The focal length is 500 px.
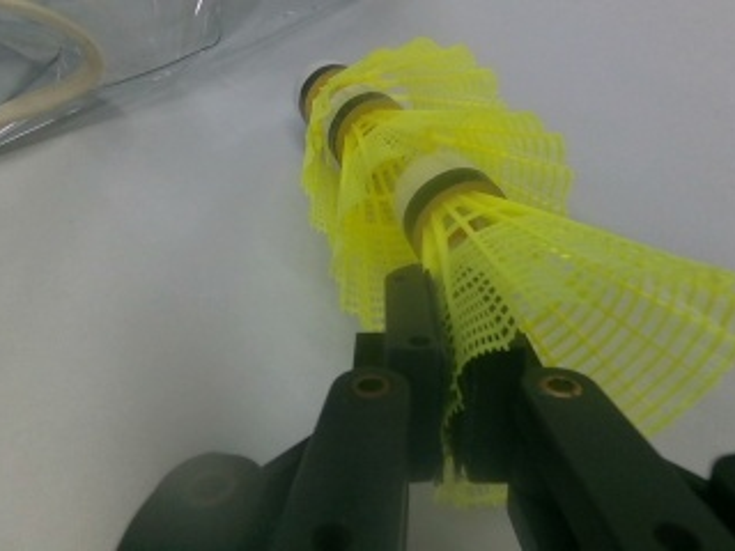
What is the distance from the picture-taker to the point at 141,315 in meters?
0.153

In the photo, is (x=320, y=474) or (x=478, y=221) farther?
(x=478, y=221)

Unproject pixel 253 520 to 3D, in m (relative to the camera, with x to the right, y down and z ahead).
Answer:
(-0.012, 0.025, 0.052)

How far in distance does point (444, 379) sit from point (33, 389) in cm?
12.5

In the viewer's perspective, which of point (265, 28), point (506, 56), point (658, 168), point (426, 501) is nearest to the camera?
point (426, 501)

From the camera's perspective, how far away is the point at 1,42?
9.63 inches

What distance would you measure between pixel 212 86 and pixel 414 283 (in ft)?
0.568

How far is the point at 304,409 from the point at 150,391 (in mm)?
43

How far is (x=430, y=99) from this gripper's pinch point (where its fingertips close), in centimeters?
6.1

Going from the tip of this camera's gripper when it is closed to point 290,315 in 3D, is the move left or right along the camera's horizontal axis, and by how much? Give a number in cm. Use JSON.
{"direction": "left", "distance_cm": 3.7}

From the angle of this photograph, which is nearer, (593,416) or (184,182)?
(593,416)

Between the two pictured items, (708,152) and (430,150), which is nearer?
(430,150)

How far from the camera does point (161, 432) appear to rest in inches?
5.17

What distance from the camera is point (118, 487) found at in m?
0.124

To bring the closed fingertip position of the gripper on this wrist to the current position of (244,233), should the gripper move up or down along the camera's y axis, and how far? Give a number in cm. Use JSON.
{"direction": "up", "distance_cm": 2.1}

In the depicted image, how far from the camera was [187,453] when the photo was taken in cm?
12.8

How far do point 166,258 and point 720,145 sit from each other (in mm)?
202

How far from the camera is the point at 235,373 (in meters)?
0.141

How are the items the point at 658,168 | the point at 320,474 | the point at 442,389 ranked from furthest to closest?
the point at 658,168
the point at 442,389
the point at 320,474

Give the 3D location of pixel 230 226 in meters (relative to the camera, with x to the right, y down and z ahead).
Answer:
(-0.046, -0.017, 0.172)

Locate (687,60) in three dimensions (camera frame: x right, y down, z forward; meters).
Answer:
(0.139, -0.093, 0.208)

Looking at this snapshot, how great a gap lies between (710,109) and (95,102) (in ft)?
0.825

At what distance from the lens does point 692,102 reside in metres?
0.193

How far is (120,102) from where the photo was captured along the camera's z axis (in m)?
0.217

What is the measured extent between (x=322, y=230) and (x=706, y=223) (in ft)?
0.414

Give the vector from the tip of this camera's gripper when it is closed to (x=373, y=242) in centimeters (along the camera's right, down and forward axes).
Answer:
(-1.2, -1.4, 0.8)

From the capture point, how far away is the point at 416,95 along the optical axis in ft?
0.460
